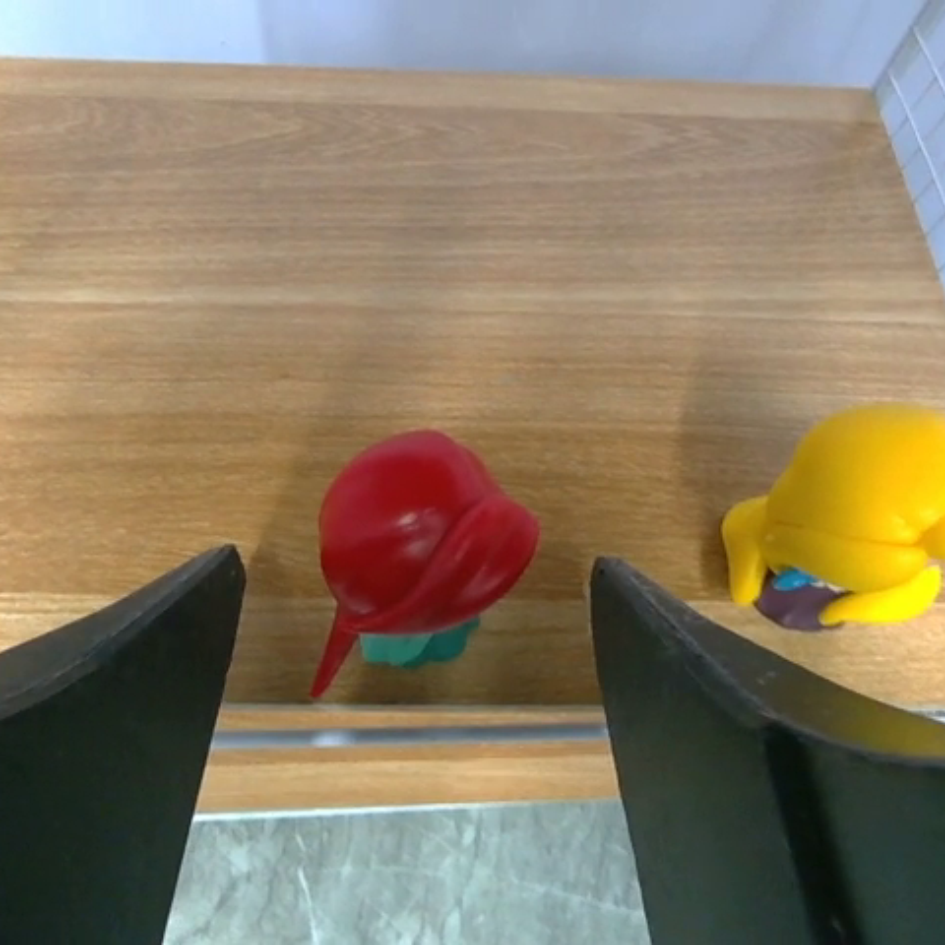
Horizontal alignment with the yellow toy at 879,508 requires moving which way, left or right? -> Right.
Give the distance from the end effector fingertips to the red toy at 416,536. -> Approximately 3.1 centimetres.
